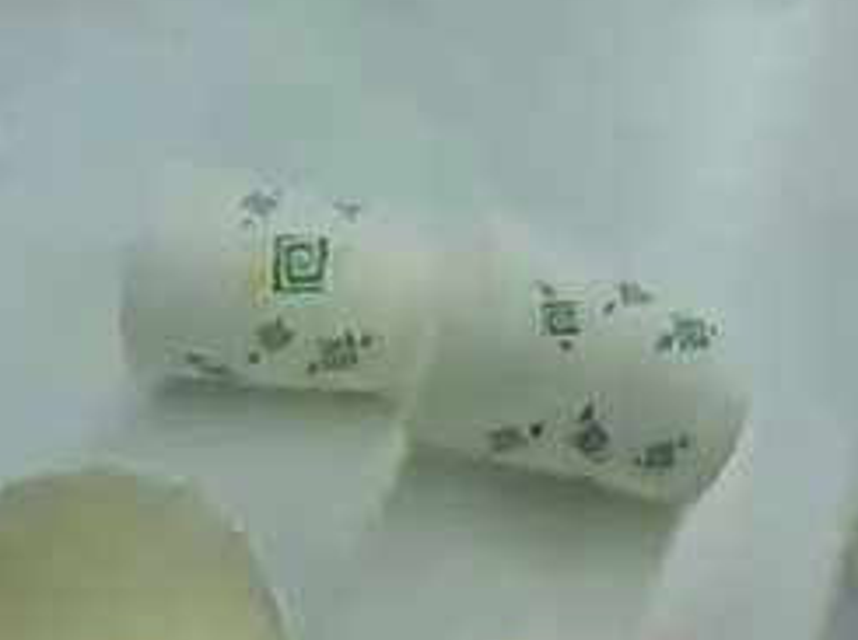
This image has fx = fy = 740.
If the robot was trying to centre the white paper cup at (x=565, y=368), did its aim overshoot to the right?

no

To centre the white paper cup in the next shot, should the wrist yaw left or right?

right

